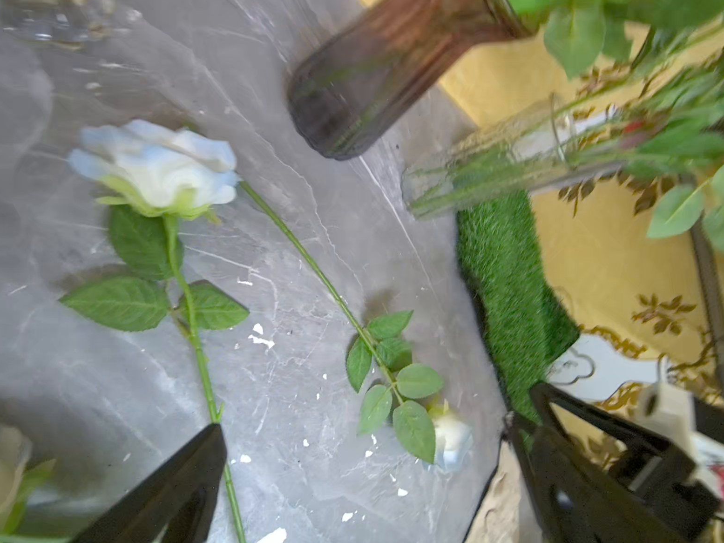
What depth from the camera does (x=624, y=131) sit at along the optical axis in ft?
0.988

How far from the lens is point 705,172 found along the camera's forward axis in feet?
0.907

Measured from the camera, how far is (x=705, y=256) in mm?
508

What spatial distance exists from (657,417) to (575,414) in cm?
8.8

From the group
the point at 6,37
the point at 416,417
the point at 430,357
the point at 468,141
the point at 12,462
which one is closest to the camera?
the point at 12,462

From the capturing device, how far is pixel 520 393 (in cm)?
55.5

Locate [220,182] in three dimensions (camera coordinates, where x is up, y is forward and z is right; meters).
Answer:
(0.060, 0.225, -0.100)

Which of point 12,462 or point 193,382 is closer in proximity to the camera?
point 12,462

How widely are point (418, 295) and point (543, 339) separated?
1.242ft

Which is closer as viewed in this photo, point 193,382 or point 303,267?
point 193,382

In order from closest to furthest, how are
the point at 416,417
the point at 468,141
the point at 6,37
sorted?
1. the point at 6,37
2. the point at 416,417
3. the point at 468,141

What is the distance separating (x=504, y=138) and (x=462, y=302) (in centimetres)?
24.3

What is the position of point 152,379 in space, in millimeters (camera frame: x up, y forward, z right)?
(-71, 226, -146)

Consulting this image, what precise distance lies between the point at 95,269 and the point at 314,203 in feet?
0.608

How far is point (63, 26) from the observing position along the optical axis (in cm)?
21.0

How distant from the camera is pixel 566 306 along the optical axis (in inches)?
27.40

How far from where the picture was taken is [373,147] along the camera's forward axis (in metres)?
0.405

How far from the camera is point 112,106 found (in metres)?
0.228

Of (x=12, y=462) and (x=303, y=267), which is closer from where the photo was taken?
(x=12, y=462)

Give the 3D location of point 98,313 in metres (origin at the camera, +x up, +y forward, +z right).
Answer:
(-0.024, 0.198, -0.161)

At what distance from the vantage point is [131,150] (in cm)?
18.1

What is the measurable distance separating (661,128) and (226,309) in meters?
0.427
